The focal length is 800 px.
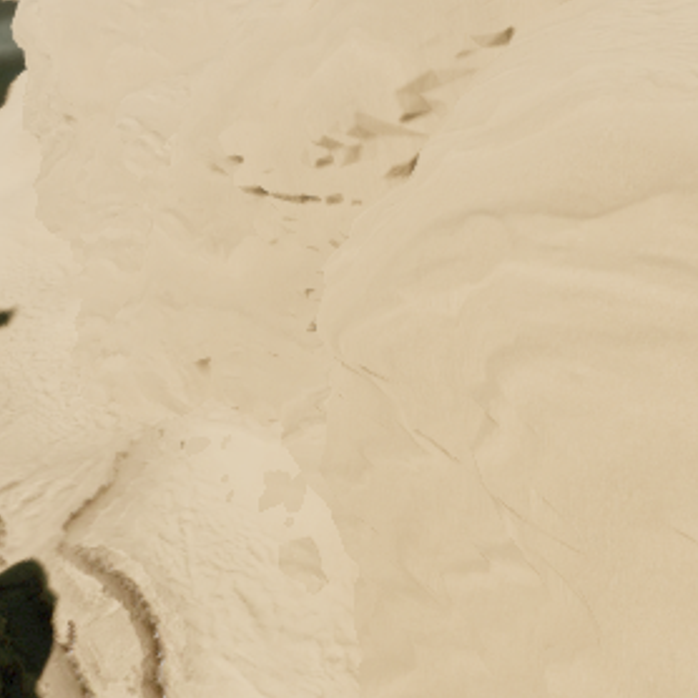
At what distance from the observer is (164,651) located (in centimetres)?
1689

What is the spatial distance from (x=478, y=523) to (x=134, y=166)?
15900mm

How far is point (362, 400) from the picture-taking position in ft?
45.9

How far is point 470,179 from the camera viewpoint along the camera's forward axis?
35.1 feet

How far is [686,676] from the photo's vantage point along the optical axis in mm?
8679

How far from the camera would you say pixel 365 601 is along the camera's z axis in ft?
52.8

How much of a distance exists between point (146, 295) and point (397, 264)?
13.1m

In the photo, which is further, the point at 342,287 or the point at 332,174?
the point at 332,174

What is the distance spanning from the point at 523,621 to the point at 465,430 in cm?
228

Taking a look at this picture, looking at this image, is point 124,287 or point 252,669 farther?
point 124,287

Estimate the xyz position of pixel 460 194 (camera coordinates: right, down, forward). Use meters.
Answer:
(1.46, -2.08, 10.64)

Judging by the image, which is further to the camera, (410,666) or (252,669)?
(252,669)

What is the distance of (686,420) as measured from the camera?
27.8ft

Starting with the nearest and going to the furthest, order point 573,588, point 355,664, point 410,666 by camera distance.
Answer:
1. point 573,588
2. point 410,666
3. point 355,664

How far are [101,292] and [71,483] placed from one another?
22.6ft

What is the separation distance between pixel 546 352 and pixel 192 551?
11.6m

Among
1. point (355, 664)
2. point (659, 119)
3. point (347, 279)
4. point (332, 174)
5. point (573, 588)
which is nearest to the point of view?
point (659, 119)

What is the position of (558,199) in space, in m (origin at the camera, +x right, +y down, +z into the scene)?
(2.48, -1.83, 9.72)

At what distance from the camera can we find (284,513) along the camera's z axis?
1853 centimetres

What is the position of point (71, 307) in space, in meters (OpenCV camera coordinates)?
(-9.37, -1.44, 26.60)

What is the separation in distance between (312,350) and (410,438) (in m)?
7.21

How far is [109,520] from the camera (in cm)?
1941

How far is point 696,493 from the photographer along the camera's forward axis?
8.36 meters
